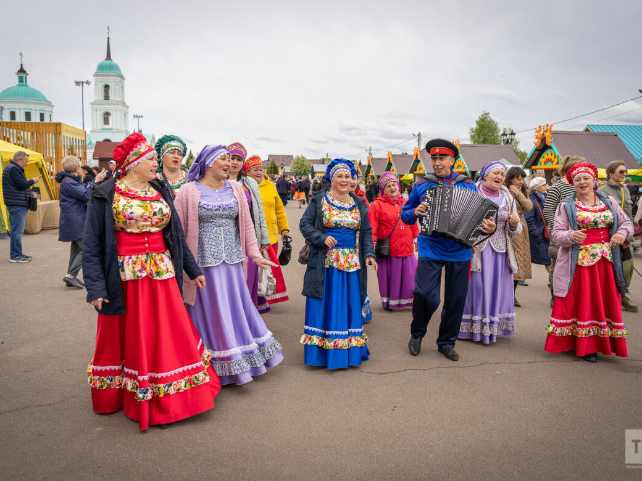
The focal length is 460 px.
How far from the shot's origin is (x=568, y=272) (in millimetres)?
4857

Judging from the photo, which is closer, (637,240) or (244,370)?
(244,370)

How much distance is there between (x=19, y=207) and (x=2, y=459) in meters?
8.16

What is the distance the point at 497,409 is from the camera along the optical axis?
12.3 ft

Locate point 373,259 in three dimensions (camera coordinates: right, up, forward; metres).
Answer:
(0.53, -0.19, 4.60)

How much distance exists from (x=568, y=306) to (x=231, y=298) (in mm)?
3468

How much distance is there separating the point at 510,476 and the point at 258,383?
220 cm

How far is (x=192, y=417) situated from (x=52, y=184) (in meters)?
19.0

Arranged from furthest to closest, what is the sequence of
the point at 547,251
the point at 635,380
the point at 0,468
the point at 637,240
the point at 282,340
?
the point at 637,240 → the point at 547,251 → the point at 282,340 → the point at 635,380 → the point at 0,468

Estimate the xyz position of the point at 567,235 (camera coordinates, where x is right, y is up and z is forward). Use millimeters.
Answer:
(2545, 48, 4778)

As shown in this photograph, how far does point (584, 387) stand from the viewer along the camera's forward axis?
4.17 metres

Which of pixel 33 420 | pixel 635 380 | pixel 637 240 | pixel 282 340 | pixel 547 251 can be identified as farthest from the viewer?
pixel 637 240

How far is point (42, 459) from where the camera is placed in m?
2.95

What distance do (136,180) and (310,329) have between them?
84.9 inches

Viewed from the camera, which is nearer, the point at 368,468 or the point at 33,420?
the point at 368,468

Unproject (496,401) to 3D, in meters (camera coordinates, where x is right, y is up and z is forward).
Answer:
(1.48, -1.35, 3.89)

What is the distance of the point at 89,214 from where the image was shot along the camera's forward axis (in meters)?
3.33

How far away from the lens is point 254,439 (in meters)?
3.22

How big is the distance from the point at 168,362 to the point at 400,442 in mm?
1769

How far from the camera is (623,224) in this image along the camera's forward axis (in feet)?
15.9

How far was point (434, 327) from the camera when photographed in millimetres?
6074

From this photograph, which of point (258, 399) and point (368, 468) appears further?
point (258, 399)

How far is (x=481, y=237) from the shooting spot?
4908 mm
